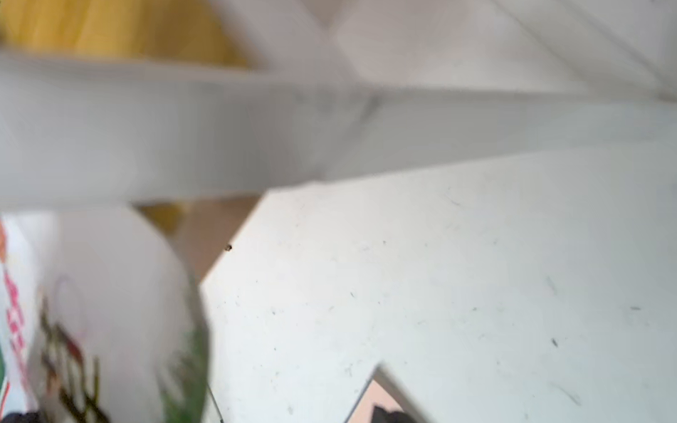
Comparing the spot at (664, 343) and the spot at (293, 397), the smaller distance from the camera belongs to the spot at (664, 343).
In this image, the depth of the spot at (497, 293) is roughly 20.5 cm.
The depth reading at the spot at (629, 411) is 18.6 cm.
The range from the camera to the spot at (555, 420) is 19.9 cm.
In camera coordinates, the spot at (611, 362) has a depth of 18.7 cm.
